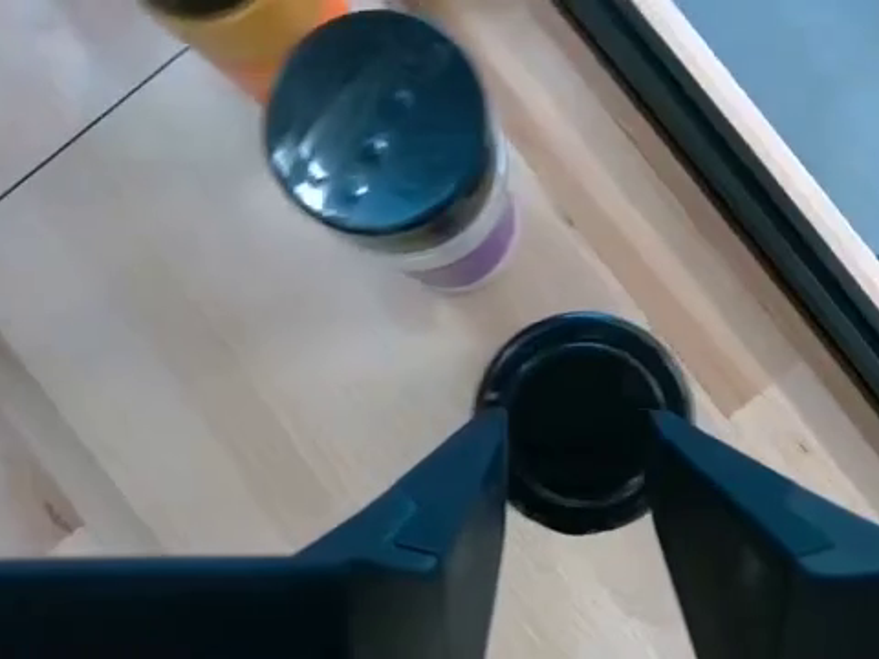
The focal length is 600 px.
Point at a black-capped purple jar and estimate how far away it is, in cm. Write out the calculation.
Pixel: (385, 143)
Edges: (350, 237), (460, 52)
Span in the image = √((460 - 350)² + (237 - 52)²) = 215 px
Physical span ≈ 4.1 cm
Distance = focal length · physical span / span in the image = 600 · 4.1 / 215 = 11.4 cm
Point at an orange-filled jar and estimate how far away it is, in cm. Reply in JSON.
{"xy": [246, 33], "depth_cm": 14.6}
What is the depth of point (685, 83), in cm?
25.1
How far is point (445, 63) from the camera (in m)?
0.11
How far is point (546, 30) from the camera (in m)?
0.27
